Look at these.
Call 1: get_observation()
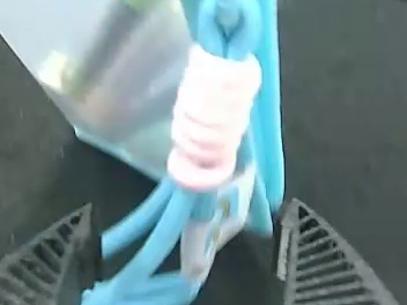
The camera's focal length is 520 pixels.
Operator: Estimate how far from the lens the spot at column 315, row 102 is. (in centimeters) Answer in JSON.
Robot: {"value_cm": 33.6}
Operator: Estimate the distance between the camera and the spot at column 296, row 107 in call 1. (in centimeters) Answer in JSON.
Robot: {"value_cm": 33.0}
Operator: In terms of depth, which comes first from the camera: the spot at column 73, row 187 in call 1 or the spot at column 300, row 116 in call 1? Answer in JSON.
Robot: {"value": "spot at column 73, row 187 in call 1"}
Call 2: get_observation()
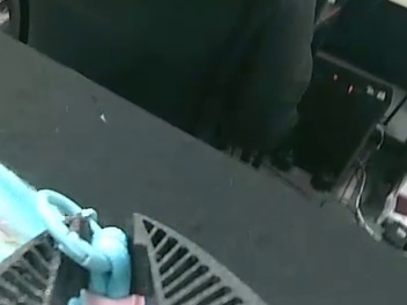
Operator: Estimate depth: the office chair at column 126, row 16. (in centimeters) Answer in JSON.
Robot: {"value_cm": 68.5}
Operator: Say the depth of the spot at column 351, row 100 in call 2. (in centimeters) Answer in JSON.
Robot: {"value_cm": 155.2}
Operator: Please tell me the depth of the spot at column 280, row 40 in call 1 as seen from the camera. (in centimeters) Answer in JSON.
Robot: {"value_cm": 36.5}
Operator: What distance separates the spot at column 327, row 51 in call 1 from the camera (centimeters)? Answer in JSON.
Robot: {"value_cm": 37.0}
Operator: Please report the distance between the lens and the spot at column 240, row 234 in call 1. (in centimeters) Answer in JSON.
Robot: {"value_cm": 26.0}
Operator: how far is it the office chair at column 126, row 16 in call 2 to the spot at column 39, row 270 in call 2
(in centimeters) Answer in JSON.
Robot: {"value_cm": 61.7}
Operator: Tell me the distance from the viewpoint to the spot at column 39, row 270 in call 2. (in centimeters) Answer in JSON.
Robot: {"value_cm": 10.7}
